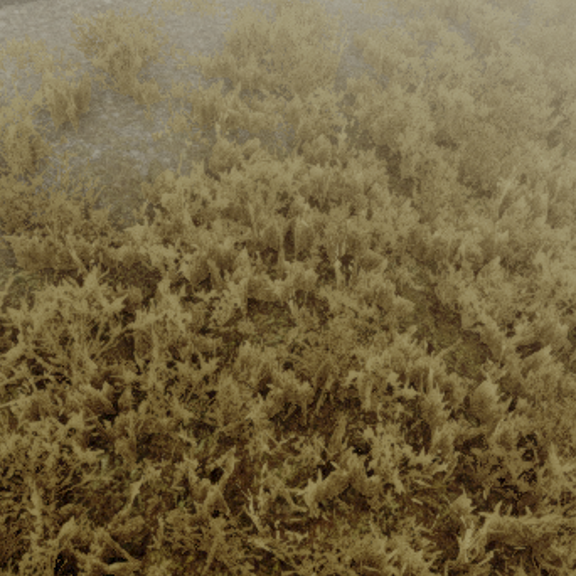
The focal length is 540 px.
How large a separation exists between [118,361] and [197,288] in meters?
0.75

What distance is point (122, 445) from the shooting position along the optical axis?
10.2ft

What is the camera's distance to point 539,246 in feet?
14.4

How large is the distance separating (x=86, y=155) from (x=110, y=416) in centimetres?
236

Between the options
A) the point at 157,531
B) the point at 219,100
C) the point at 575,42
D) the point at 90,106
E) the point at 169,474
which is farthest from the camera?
the point at 575,42

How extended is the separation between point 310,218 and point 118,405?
1.89 metres

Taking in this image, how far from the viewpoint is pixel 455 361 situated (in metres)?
3.92

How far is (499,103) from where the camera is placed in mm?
5206

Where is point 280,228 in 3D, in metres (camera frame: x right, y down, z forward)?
(-0.04, -0.49, 4.28)

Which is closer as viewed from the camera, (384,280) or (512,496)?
(512,496)

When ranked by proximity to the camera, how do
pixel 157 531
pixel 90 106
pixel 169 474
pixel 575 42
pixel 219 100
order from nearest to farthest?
pixel 157 531 < pixel 169 474 < pixel 219 100 < pixel 90 106 < pixel 575 42

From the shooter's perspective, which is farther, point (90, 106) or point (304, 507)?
point (90, 106)

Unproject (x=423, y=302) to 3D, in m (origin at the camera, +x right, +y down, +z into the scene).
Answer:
(1.10, 0.10, 4.24)

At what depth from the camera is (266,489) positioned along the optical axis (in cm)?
330

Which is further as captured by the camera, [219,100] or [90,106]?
[90,106]

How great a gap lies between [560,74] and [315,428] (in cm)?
572

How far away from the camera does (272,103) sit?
5182 mm

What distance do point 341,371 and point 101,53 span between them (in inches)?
140

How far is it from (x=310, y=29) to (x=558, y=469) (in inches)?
210

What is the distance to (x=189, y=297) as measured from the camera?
4114 mm

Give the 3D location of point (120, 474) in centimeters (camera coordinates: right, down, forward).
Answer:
(-91, 101, 332)

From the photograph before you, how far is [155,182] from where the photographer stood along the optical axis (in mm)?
4573

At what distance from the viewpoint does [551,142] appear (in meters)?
5.91
